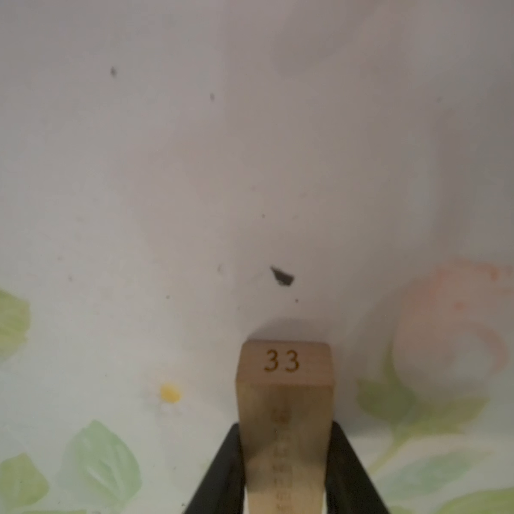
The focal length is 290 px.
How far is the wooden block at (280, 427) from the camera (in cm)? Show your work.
Actual span: about 2.4 cm
Edges: (239, 427), (330, 427)
Apparent span = 330 - 239 = 91 px
Distance = focal length * actual span / apparent span = 290 * 2.4 / 91 = 7.6 cm
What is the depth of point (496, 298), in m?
0.07
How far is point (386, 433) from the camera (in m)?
0.09
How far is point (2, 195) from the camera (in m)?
0.07
